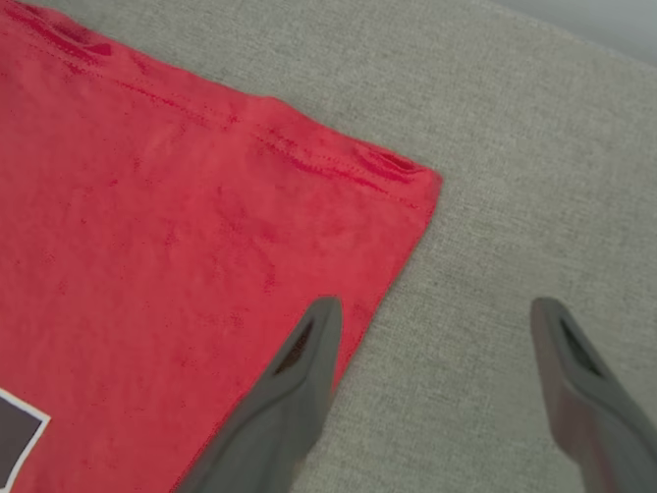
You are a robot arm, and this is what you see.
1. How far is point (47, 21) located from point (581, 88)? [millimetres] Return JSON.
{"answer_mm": 242}
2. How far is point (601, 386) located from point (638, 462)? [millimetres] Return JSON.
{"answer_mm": 15}
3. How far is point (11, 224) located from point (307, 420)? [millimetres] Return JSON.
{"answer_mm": 187}
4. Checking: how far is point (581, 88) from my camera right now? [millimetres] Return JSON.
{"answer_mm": 209}
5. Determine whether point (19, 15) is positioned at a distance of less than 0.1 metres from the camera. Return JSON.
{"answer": false}
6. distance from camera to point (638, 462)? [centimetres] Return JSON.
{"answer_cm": 6.0}
